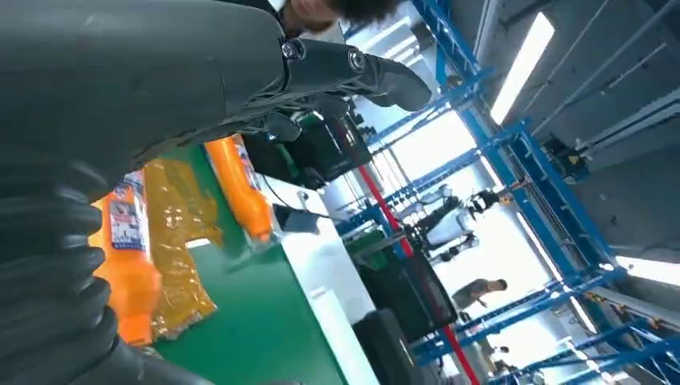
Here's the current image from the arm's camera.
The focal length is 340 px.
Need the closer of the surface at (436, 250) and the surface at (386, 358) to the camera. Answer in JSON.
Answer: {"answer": "surface at (386, 358)"}
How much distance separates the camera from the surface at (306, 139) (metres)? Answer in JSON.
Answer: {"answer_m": 2.35}
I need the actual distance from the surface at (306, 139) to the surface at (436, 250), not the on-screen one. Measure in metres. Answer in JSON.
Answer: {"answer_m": 1.65}
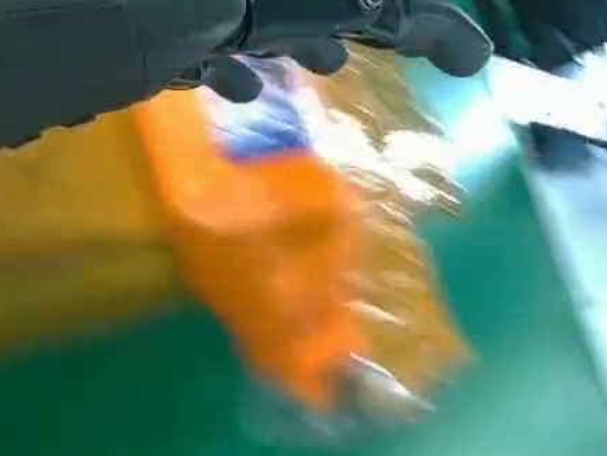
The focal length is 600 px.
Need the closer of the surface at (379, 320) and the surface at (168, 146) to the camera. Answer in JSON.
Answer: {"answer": "surface at (168, 146)"}
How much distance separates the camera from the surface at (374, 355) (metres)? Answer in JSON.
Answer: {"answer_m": 0.36}
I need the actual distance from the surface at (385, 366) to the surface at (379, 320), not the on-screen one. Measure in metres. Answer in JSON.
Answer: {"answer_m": 0.03}
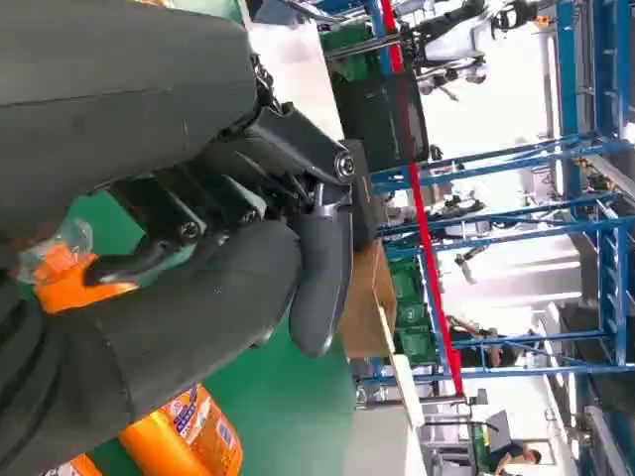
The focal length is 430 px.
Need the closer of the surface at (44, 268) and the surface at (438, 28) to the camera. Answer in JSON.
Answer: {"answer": "surface at (44, 268)"}
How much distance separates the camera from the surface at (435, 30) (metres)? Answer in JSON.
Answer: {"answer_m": 2.79}
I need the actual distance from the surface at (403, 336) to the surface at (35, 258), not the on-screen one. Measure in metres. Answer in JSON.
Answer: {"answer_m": 2.82}
